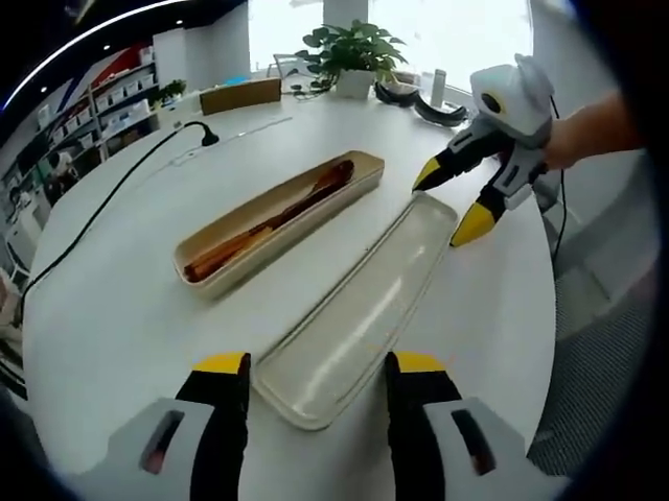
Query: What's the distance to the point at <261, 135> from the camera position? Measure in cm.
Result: 37.0 cm
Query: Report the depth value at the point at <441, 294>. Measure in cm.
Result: 14.9 cm
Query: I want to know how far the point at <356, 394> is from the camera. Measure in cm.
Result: 10.5 cm
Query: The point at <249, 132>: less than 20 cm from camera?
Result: nope
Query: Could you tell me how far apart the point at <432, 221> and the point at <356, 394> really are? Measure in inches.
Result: 6.9 in
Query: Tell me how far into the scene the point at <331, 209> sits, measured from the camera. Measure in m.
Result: 0.199 m
